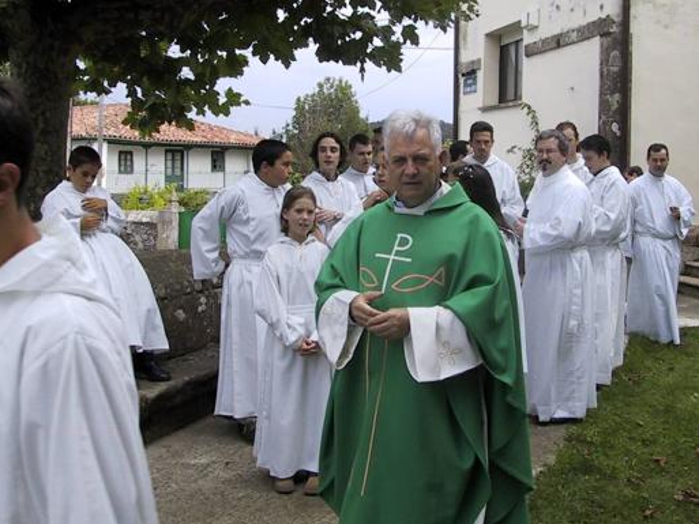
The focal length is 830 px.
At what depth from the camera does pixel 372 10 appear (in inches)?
142

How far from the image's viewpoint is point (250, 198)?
604 centimetres

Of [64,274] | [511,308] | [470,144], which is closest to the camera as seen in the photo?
[64,274]

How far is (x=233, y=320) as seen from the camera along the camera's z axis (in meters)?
5.92

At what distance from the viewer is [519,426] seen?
3177mm

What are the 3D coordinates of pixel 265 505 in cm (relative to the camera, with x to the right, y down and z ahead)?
(-47, 136, 468)

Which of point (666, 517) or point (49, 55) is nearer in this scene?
point (49, 55)

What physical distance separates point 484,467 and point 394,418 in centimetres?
38

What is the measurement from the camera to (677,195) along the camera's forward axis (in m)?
9.06

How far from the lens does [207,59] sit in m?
4.25

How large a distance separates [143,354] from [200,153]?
51133 mm

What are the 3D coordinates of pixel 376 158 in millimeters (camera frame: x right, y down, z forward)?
(195, -739, 5942)

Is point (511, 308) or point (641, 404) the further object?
point (641, 404)

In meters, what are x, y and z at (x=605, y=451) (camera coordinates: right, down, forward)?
(1.71, 1.26, 5.50)

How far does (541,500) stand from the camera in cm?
461

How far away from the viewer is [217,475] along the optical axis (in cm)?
512

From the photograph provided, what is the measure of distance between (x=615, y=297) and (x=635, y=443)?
246cm

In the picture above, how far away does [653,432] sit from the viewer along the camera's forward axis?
5.89 m

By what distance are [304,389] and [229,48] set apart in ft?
6.73

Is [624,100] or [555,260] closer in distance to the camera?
[555,260]

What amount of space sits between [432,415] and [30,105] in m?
2.23

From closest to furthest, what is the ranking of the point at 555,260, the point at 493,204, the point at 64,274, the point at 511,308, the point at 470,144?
the point at 64,274
the point at 511,308
the point at 493,204
the point at 555,260
the point at 470,144

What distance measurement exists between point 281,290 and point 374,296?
186 cm
